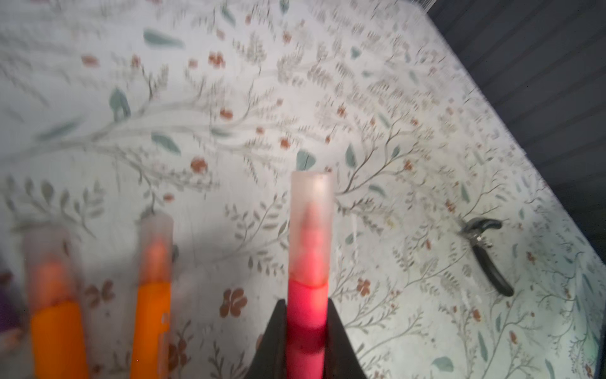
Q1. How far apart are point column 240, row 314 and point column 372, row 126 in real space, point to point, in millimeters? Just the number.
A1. 239

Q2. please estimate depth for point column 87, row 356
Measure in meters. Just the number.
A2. 0.101

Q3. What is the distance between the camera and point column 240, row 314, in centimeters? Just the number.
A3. 13.3

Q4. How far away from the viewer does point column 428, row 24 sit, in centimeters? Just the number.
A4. 53.4

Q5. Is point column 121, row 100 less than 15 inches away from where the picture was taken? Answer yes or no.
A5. Yes.

